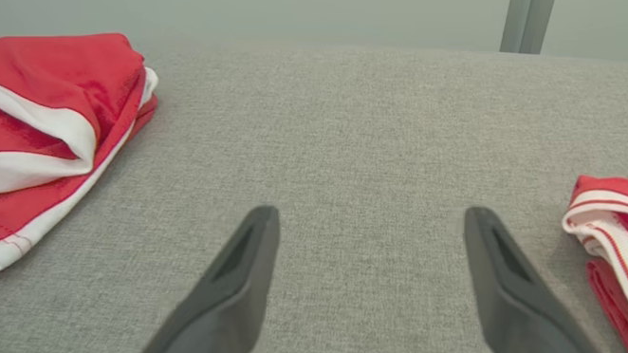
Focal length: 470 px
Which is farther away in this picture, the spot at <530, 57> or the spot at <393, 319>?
spot at <530, 57>
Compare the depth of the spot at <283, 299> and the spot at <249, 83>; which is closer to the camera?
spot at <283, 299>
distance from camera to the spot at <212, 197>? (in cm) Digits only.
25.3
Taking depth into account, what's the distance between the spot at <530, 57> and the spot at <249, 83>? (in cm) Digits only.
26.8
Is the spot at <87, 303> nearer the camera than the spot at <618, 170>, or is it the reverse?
spot at <87, 303>
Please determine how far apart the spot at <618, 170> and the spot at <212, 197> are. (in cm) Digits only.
23.2
